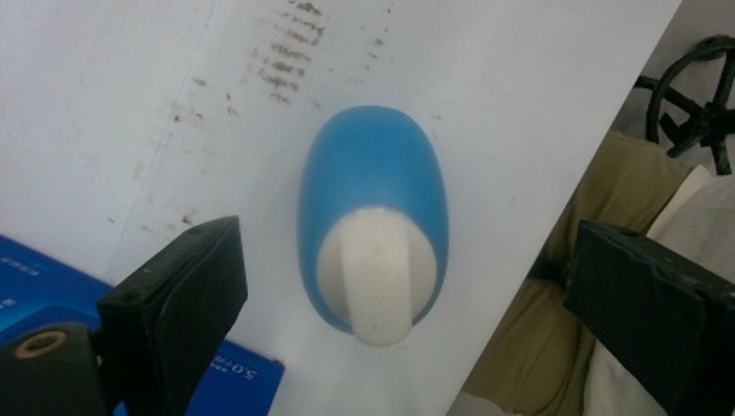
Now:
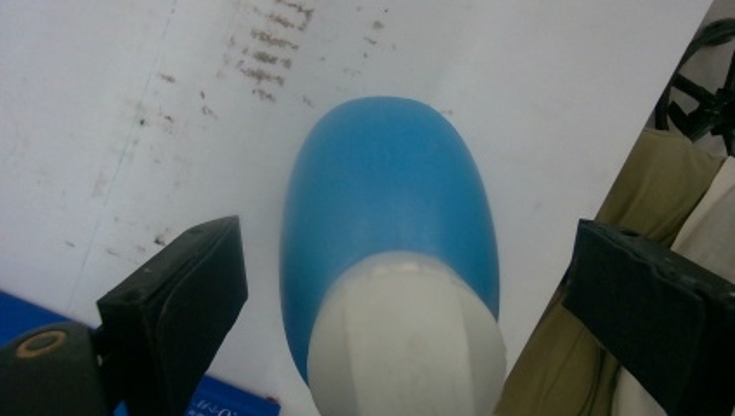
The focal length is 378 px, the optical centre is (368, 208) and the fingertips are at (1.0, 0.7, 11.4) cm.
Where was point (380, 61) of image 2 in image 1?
[380, 73]
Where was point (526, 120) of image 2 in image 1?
[503, 125]
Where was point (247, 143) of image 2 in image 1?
[264, 138]
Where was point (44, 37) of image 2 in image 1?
[98, 44]
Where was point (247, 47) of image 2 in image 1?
[267, 58]
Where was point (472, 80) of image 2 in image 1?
[457, 90]
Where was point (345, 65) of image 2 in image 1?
[350, 75]
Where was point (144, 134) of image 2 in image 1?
[178, 128]
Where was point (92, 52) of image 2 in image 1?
[138, 58]
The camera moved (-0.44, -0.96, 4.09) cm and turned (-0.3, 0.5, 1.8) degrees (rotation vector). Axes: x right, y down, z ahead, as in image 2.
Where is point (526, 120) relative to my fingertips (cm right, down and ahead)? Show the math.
Match in image 1: (503, 125)
Lens distortion: small
With the camera's turn undone = (503, 125) rotated by (0.3, -0.5, -1.8) degrees = (497, 119)
Disparity in x = 497 − 526 = -29 px
Pixels from centre = 497 − 368 = 129 px
Depth = (focal length × move right − pixels from centre × move ahead) ÷ disparity = (378 × (-0.44) − 129 × 4.09) ÷ (-29) = (-166.32 − 527.61) ÷ (-29) = -693.93 ÷ (-29) = 23.9 cm
Right of the camera = (x − centre x) × depth ÷ focal length = (526 − 368) × 23.9 ÷ 378 = 10.0 cm
Down from the camera = (y − centre y) × depth ÷ focal length = (120 − 208) × 23.9 ÷ 378 = -5.6 cm
From the fingertips = (right, down, depth) − fingertips = (10.0, -5.6, 23.9) − (1.0, 0.7, 11.4) = (9.0, -6.3, 12.5) cm
Is that point where the fingertips would close? no
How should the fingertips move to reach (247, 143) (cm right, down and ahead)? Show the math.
Match in image 1: (264, 138)
Lens distortion: small, but there's too little parallax to triangulate reliably
Depth by eye ≈ 23.8 cm
Right of the camera = (x − centre x) × depth ÷ focal length = (247 − 368) × 23.8 ÷ 378 = -7.6 cm
Down from the camera = (y − centre y) × depth ÷ focal length = (143 − 208) × 23.8 ÷ 378 = -4.1 cm
From the fingertips = (right, down, depth) − fingertips = (-7.6, -4.1, 23.8) − (1.0, 0.7, 11.4) = (-8.6, -4.8, 12.4) cm
Is that point where the fingertips would close? no
